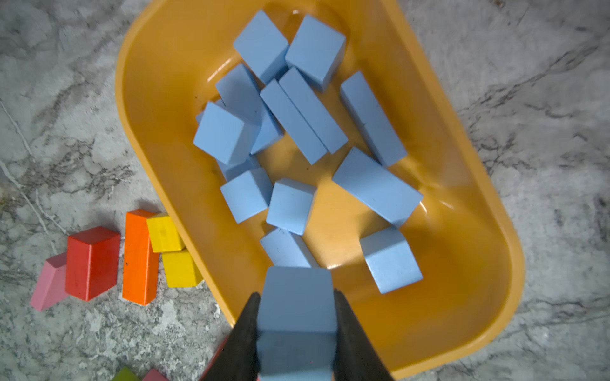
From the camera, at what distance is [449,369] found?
0.18m

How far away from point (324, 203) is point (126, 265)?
21.2 cm

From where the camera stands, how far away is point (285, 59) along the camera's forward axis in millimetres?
149

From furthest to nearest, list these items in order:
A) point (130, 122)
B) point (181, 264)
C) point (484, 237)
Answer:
1. point (181, 264)
2. point (130, 122)
3. point (484, 237)

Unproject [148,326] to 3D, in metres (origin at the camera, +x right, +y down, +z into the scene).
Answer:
(-0.168, 0.150, 0.241)

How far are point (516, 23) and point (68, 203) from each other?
0.44 m

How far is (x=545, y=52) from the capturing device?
145 millimetres

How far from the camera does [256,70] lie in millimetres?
153

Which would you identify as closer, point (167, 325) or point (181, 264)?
point (181, 264)

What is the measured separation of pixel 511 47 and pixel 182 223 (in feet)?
0.82

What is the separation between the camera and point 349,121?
170mm

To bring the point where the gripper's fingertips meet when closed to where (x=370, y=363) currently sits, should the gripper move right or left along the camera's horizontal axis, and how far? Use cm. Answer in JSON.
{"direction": "right", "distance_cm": 2.0}

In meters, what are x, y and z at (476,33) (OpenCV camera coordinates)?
(0.127, -0.100, 0.151)

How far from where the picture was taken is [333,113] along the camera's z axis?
172mm

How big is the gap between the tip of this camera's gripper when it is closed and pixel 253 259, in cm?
9.2

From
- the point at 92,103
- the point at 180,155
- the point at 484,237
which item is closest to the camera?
the point at 484,237

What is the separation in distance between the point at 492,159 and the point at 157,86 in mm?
254

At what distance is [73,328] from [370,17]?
1.426 ft

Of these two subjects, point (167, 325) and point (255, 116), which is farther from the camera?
point (167, 325)

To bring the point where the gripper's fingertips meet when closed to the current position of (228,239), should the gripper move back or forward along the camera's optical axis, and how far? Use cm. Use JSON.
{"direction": "forward", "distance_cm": 7.1}

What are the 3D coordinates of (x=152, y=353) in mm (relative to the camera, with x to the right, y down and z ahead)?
(-166, 182, 245)

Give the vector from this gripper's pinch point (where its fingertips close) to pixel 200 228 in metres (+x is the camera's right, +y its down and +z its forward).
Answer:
(-0.068, -0.022, 0.055)

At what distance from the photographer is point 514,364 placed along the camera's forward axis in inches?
6.75

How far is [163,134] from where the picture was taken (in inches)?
6.35

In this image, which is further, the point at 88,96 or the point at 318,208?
the point at 88,96

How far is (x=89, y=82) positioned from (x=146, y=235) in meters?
0.16

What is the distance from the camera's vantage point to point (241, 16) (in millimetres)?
165
